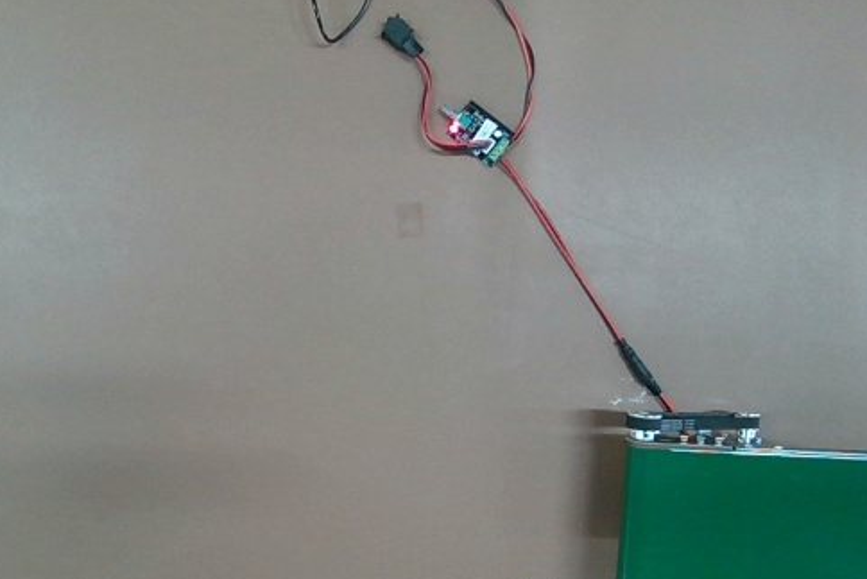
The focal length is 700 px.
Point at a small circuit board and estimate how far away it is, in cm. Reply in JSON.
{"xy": [473, 126], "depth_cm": 59.1}
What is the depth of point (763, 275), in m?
0.609
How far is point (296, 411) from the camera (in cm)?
61.9
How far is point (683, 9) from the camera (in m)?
0.590
